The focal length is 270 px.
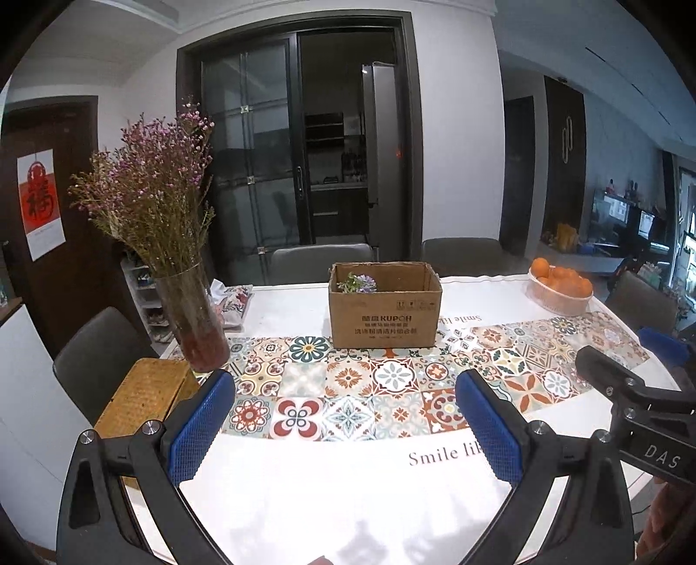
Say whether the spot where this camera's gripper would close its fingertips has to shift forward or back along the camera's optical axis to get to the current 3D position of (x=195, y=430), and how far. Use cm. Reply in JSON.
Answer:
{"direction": "back", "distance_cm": 5.7}

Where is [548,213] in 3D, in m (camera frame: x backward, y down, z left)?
(-2.232, -0.919, -2.263)

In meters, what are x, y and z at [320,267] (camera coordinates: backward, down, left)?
(-0.927, -0.097, 0.085)

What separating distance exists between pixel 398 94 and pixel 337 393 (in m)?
1.829

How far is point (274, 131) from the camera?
142.6cm

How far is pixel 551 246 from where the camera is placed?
2163mm

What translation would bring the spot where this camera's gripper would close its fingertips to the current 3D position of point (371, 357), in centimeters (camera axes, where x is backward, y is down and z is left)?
(-44.9, 10.1, -5.8)

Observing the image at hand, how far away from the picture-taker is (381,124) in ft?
5.016

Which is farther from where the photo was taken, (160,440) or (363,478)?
(363,478)

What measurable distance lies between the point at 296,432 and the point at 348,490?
0.140m

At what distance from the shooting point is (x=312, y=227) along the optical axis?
70.55 inches

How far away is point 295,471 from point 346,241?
332.4cm

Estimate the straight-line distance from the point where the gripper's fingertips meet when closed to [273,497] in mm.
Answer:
335

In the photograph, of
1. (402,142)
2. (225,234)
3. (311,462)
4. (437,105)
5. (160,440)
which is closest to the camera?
(160,440)

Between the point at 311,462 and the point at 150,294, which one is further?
the point at 150,294

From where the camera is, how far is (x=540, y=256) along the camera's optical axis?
2398 millimetres

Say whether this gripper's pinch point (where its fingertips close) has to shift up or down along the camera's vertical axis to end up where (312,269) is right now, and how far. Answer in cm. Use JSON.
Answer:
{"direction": "up", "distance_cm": 12.8}

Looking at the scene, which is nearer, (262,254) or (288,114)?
(288,114)

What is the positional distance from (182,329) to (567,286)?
1032mm

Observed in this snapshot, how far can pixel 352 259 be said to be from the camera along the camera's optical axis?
0.918 m

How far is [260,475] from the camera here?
0.338m

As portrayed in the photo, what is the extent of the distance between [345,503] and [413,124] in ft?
5.600

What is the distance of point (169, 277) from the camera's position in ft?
1.405

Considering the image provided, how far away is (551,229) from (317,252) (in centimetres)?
281.5

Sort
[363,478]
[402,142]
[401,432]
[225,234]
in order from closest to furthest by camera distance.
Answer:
1. [363,478]
2. [401,432]
3. [402,142]
4. [225,234]

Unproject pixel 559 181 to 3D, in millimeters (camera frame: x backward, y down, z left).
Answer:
(-2033, -1266, -2359)

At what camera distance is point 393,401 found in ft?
1.526
